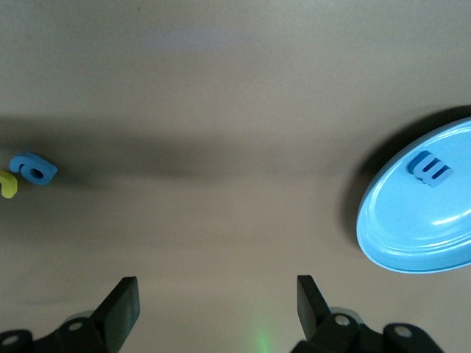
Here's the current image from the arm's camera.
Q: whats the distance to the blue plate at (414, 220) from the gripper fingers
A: The fingertips are 24.9 centimeters from the blue plate at (414, 220).
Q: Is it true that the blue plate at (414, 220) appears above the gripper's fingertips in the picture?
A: Yes.
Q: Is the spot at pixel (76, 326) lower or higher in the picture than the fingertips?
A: The spot at pixel (76, 326) is lower in the picture.
